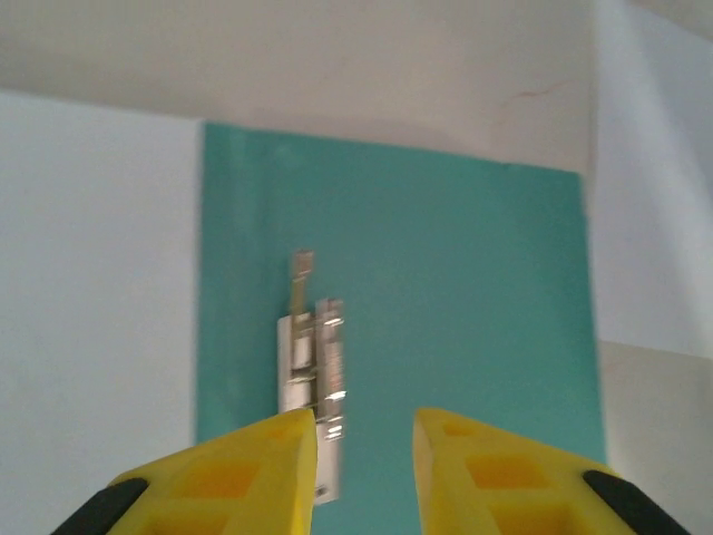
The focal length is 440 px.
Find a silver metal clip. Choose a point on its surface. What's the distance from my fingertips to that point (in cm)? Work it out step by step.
Where the fingertips would meet: at (364, 430), depth ≈ 9.4 cm
Silver metal clip: at (310, 357), depth ≈ 23.9 cm
Forward = object depth - fingertip depth = 23.9 - 9.4 = 14.5 cm
Right of the fingertips ≈ -2.7 cm
Down from the fingertips ≈ 1.4 cm
Straight-line distance = √(forward² + right² + down²) = √(14.5² + (-2.7)² + 1.4²) = 14.8 cm
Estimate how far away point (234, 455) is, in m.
0.071
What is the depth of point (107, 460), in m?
0.200
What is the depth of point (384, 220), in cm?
26.7
